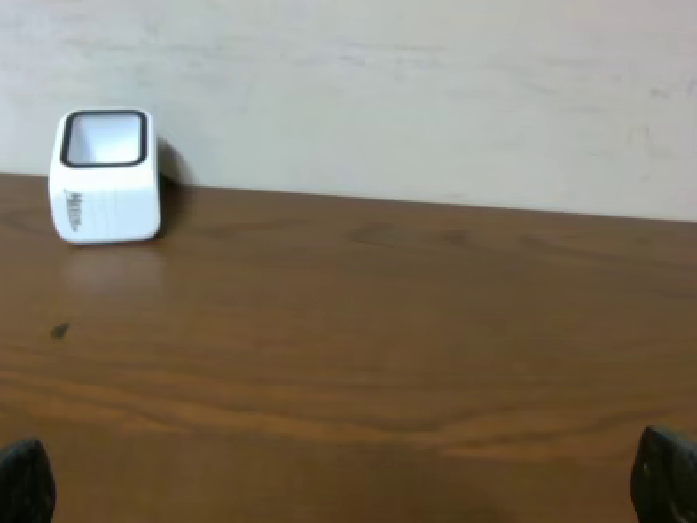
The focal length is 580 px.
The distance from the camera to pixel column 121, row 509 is 27 cm.
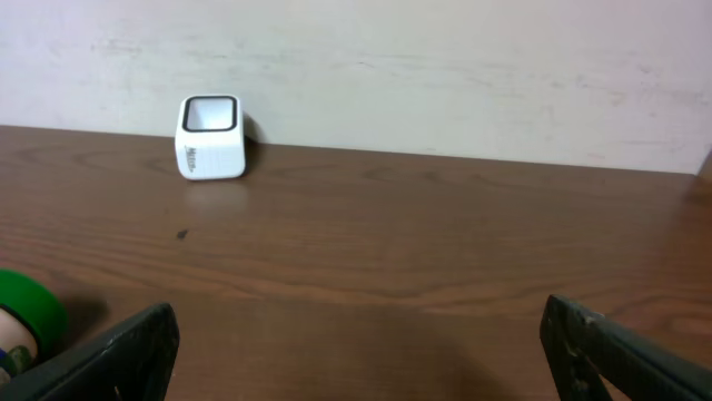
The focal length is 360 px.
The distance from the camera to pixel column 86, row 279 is 33 cm.
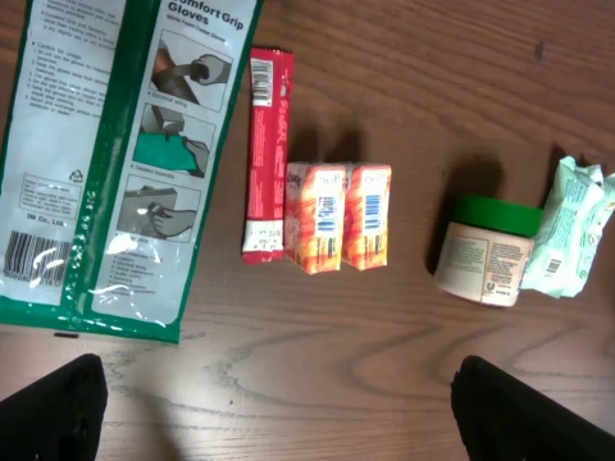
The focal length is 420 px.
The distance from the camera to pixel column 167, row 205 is 28 cm.
